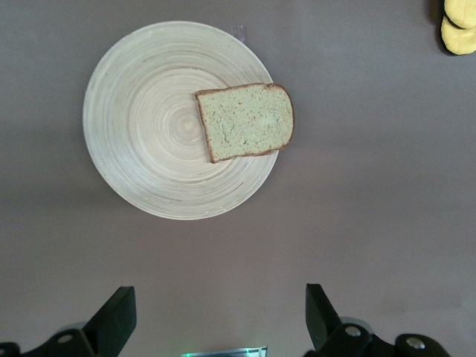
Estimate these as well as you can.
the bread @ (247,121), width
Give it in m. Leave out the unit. 0.142
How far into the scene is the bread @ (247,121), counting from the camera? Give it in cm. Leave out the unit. 45.0
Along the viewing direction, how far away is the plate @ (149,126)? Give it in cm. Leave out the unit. 46.3
